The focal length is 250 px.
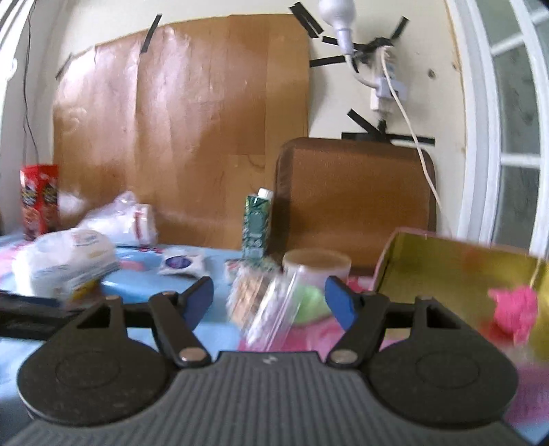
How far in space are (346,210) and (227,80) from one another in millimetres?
363

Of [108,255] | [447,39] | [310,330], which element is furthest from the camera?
[447,39]

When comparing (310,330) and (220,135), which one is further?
(220,135)

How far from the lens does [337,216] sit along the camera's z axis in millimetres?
495

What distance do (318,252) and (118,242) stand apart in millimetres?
380

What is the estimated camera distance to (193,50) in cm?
46.9

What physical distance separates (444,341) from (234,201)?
0.505 meters

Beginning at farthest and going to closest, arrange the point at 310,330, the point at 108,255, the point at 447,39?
the point at 447,39 > the point at 108,255 > the point at 310,330

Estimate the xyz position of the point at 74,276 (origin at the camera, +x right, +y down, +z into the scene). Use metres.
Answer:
(-0.243, 0.075, 0.249)

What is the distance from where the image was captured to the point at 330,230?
1.644ft

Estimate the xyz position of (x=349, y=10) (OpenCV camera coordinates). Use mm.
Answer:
(153, -388, 343)

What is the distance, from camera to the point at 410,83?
1.486ft

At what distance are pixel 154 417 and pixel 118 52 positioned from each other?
749 mm

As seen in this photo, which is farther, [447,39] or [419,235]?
[447,39]

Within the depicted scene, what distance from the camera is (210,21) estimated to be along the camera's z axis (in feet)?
1.490

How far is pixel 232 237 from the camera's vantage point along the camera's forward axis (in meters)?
0.549

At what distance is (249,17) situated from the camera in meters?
0.447

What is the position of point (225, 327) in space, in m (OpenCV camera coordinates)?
(-0.042, 0.110, 0.235)

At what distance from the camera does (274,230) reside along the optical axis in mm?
517

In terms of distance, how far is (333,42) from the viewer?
45.2cm

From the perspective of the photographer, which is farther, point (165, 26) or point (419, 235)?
point (165, 26)

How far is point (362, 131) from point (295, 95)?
6.17 inches

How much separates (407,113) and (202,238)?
53.6 centimetres
